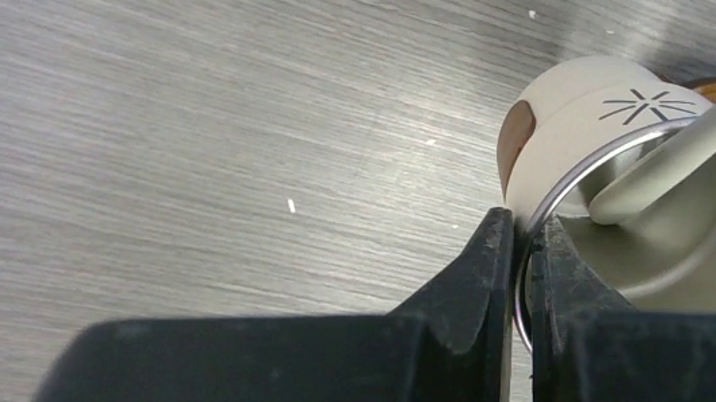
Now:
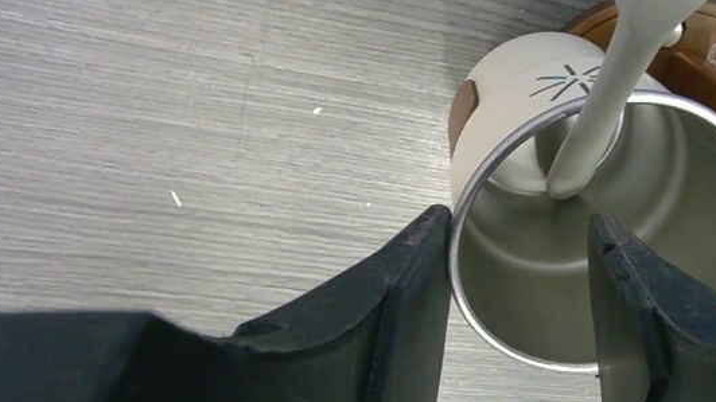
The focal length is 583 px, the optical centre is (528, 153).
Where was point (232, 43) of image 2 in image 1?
[373, 78]
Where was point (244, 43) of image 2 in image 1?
[383, 80]
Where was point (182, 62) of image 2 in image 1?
[328, 89]
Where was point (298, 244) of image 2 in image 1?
[387, 255]
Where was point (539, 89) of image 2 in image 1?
moved
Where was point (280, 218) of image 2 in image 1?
[377, 231]
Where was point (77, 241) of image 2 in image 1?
[193, 235]
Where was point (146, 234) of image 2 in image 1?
[256, 235]
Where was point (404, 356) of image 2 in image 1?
on the gripper
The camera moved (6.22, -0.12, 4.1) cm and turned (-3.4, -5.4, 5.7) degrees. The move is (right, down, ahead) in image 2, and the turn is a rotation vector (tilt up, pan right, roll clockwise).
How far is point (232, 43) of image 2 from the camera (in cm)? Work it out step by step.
Same point in image 1: (373, 78)
Lens distortion: small
Corrected for the turn = (373, 78) rotated by (3.4, 5.4, -5.7) degrees = (421, 57)
Parallax in x = 421 - 232 = 189 px
Pixels from centre = 421 - 528 = -107 px
Depth = (focal length · move right - pixels from centre · move ahead) / parallax = (583 · 6.22 - (-107) · 4.1) / 189 = (3626.26 - (-438.7)) / 189 = 4064.96 / 189 = 21.5 cm
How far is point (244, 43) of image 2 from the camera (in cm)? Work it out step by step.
Same point in image 1: (383, 80)
Lens distortion: small
Corrected for the turn = (383, 80) rotated by (3.4, 5.4, -5.7) degrees = (431, 58)
Parallax in x = 431 - 244 = 187 px
Pixels from centre = 431 - 528 = -97 px
Depth = (focal length · move right - pixels from centre · move ahead) / parallax = (583 · 6.22 - (-97) · 4.1) / 187 = (3626.26 - (-397.7)) / 187 = 4023.96 / 187 = 21.5 cm
